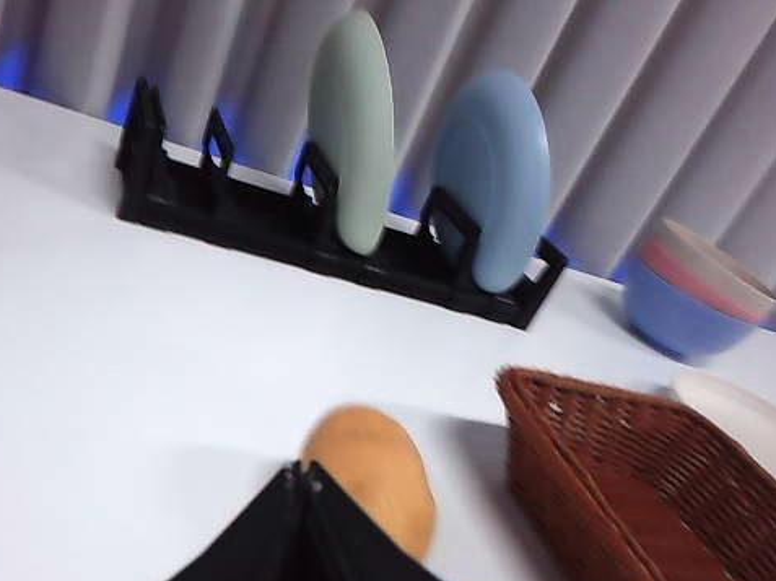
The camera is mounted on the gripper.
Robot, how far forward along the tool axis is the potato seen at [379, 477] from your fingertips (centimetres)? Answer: 16
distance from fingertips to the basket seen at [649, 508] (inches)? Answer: 17
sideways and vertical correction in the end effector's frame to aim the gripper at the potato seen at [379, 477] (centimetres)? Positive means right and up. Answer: 3, -9
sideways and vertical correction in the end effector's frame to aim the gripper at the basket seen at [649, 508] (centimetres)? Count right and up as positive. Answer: 23, -20
